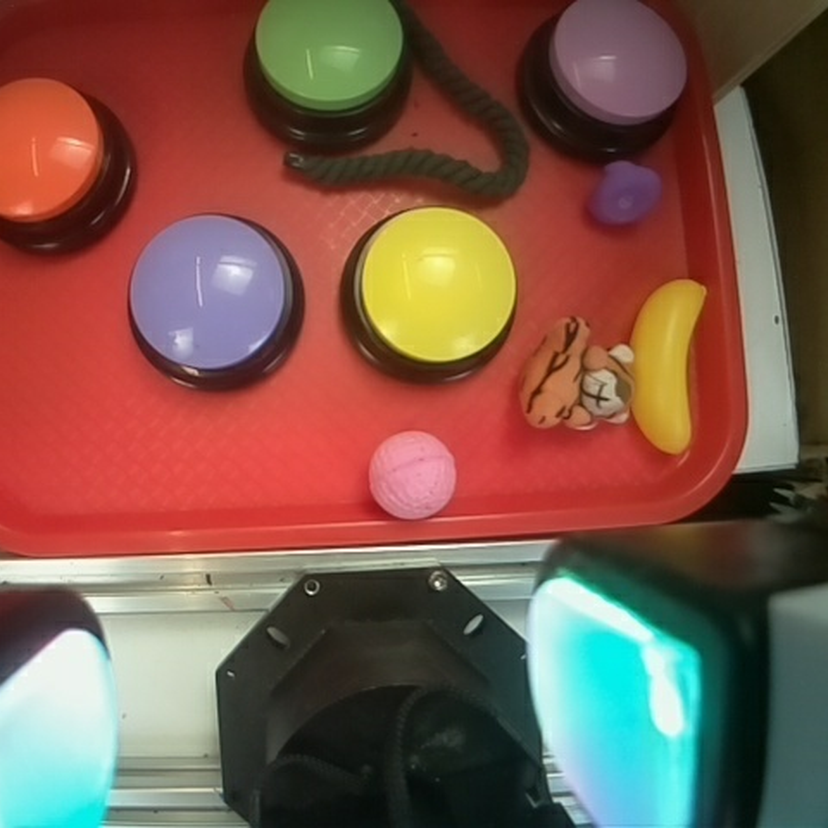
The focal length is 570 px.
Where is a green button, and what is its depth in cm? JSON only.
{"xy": [330, 50], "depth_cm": 26.4}
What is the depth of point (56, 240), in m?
0.280
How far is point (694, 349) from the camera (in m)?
0.292
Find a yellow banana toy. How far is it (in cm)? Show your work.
Location: (668, 364)
Endpoints: (655, 446), (672, 281)
Span in the image = √((672 − 655)² + (446 − 281)²) = 166 px
Real span ≈ 8.3 cm
Distance = focal length × real span ÷ span in the image = 570 × 8.3 ÷ 166 = 28.5 cm
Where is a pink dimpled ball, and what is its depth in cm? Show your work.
Location: (411, 473)
Endpoints: (368, 476), (456, 476)
Span in the image = 456 − 368 = 88 px
Real span ≈ 4.0 cm
Distance = focal length × real span ÷ span in the image = 570 × 4.0 ÷ 88 = 25.9 cm
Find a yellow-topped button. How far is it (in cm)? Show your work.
Location: (428, 290)
Endpoints: (416, 210), (457, 360)
Span in the image = √((457 − 416)² + (360 − 210)²) = 156 px
Real span ≈ 7.1 cm
Distance = focal length × real span ÷ span in the image = 570 × 7.1 ÷ 156 = 25.9 cm
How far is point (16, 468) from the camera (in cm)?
28.3
